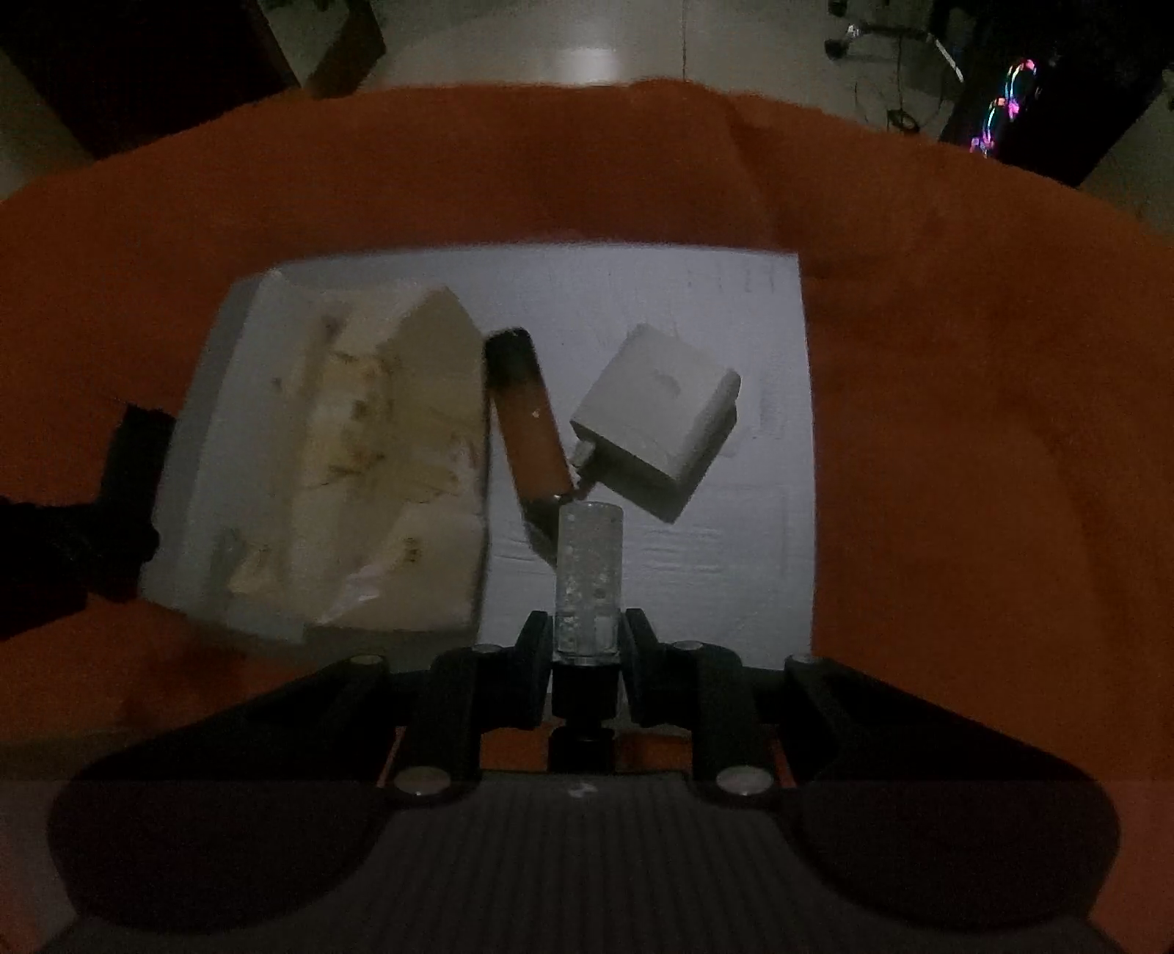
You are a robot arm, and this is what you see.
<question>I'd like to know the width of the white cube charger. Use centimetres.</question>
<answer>6.0 centimeters.</answer>
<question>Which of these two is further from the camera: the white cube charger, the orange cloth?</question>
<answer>The orange cloth.</answer>
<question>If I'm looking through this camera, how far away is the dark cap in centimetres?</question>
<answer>26.3 centimeters.</answer>
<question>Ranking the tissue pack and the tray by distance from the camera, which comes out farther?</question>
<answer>The tray.</answer>
